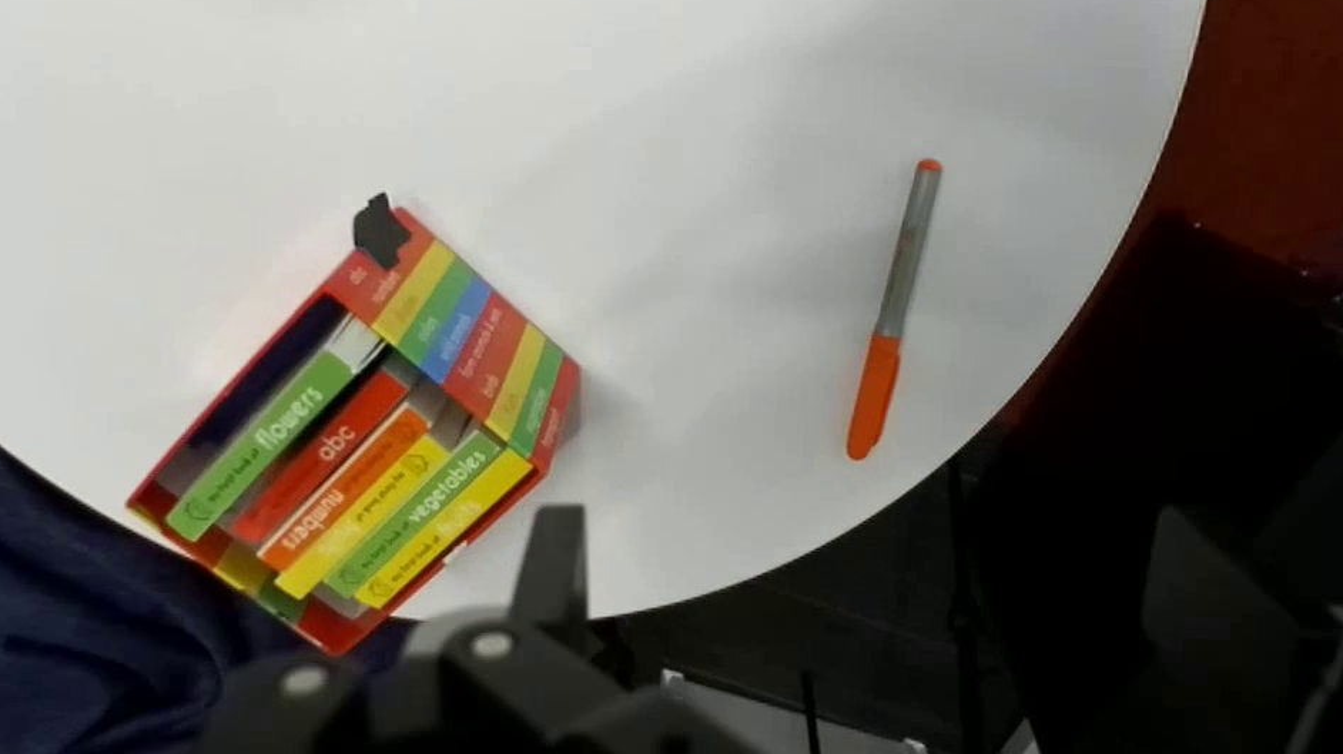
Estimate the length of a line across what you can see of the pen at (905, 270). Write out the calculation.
Real size ≈ 13.7 cm
Edge pixels: (858, 459), (933, 160)
Size in the image = √((933 − 858)² + (459 − 160)²) = 308 px
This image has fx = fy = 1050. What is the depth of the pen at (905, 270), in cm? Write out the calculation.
Distance = focal length × real size / size in the image = 1050 × 13.7 / 308 = 46.7 cm
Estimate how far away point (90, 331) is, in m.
0.484
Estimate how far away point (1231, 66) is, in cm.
111.7
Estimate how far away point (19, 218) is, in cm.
46.1
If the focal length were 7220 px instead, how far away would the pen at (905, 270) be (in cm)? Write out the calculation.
Distance = focal length × real size / size in the image = 7220 × 13.7 / 308 = 321.1 cm
